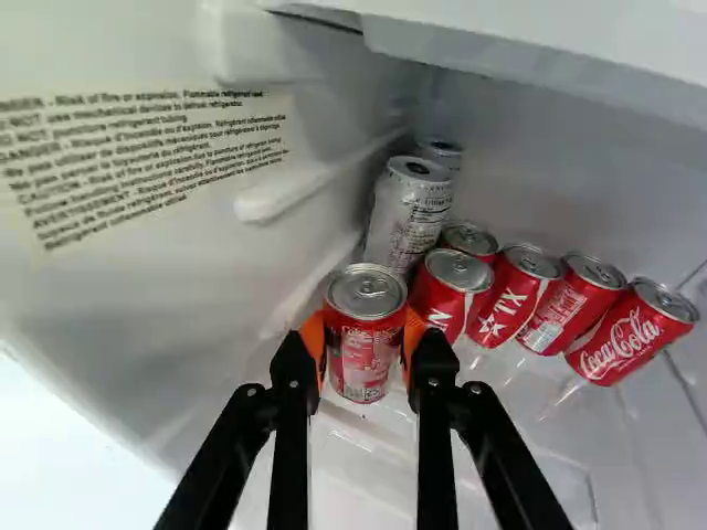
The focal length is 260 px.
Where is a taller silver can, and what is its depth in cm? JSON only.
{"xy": [413, 188], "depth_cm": 19.8}
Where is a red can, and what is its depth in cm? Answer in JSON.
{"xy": [652, 315], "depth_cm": 20.8}
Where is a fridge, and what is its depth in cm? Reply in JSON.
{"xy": [194, 148], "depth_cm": 8.3}
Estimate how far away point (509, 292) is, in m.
0.233
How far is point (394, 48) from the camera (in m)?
0.091
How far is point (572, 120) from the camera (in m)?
0.265
